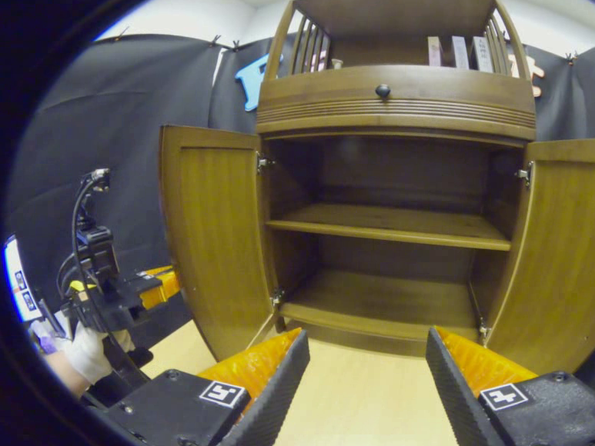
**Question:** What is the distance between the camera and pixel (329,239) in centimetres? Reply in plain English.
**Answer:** About 90.6 centimetres from the camera.

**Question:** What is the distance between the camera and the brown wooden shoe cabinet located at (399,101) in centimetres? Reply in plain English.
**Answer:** About 36.4 centimetres from the camera.

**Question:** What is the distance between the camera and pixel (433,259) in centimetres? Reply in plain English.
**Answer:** About 75.9 centimetres from the camera.

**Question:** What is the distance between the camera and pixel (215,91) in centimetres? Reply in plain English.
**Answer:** About 106.4 centimetres from the camera.

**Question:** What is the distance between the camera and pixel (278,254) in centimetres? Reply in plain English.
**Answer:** About 64.1 centimetres from the camera.

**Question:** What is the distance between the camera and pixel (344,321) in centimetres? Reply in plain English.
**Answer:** About 57.3 centimetres from the camera.

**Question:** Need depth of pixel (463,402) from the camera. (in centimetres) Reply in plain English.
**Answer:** About 5.3 centimetres.

